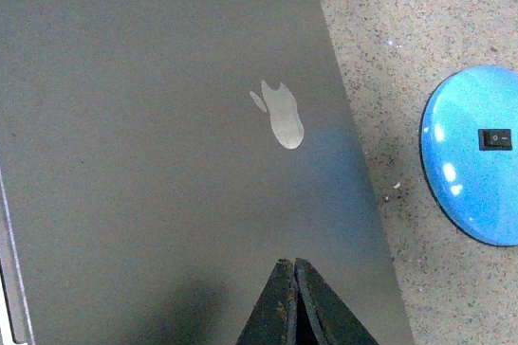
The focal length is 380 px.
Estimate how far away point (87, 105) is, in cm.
9.8
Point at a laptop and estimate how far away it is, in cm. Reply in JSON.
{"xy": [163, 146], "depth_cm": 11.3}
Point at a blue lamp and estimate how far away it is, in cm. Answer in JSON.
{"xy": [489, 120], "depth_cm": 27.1}
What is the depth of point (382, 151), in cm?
26.5
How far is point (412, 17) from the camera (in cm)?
29.5
